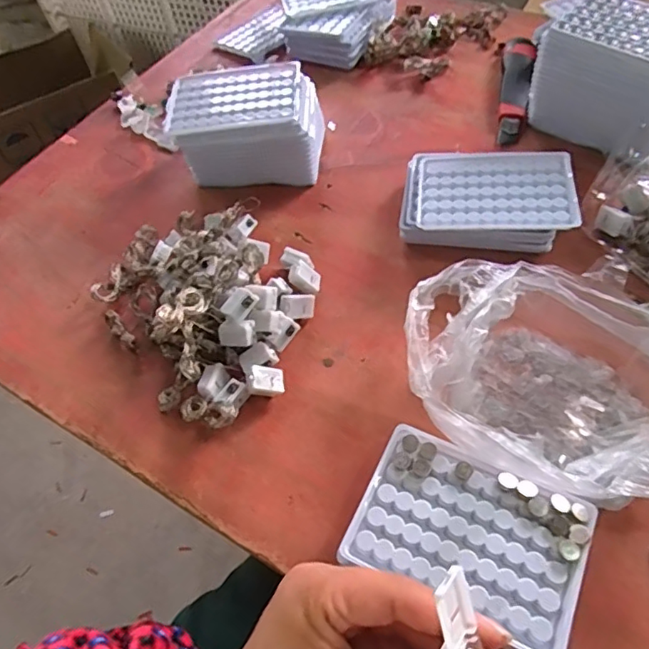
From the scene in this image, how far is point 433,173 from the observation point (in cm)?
49.5

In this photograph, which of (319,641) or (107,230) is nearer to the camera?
(319,641)

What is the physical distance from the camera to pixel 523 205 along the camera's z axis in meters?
0.46

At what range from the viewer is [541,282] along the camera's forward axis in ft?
1.33

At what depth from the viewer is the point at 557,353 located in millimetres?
418

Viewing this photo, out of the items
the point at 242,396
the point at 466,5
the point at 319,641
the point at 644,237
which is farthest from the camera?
the point at 466,5

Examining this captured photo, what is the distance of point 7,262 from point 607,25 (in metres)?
0.61

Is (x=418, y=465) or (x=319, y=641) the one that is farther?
(x=418, y=465)

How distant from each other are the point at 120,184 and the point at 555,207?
43.8 cm

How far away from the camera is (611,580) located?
331 mm

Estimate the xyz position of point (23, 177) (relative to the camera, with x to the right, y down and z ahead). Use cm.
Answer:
(-33.7, -16.4, 60.8)

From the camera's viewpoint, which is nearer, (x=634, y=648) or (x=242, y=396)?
(x=634, y=648)

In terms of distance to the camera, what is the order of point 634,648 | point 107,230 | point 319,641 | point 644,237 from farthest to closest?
1. point 107,230
2. point 644,237
3. point 634,648
4. point 319,641

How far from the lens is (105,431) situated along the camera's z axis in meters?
0.42

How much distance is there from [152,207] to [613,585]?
50.8cm

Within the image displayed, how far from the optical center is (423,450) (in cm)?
35.7

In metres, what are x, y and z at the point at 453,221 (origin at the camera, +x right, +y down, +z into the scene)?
(0.109, -0.087, 0.458)

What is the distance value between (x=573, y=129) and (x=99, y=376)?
0.50 m

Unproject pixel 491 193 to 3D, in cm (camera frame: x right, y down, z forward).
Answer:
(14.4, -11.3, 47.1)

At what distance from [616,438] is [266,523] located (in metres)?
0.24

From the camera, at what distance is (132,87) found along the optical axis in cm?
66.9

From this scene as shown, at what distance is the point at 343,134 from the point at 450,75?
0.15 metres
